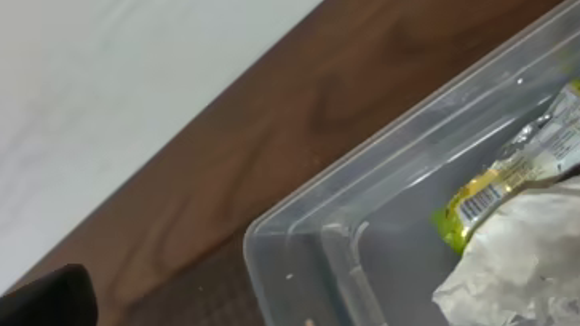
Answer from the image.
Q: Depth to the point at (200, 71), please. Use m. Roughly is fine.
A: Estimated at 0.47 m.
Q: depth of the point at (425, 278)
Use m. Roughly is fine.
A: It's about 0.37 m away.
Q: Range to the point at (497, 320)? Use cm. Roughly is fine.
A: The point at (497, 320) sits about 32 cm away.
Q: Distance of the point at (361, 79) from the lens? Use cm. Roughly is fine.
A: Looks like 42 cm.
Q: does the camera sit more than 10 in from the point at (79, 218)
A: yes
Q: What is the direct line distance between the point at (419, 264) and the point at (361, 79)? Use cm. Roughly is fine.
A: I'd say 15 cm.
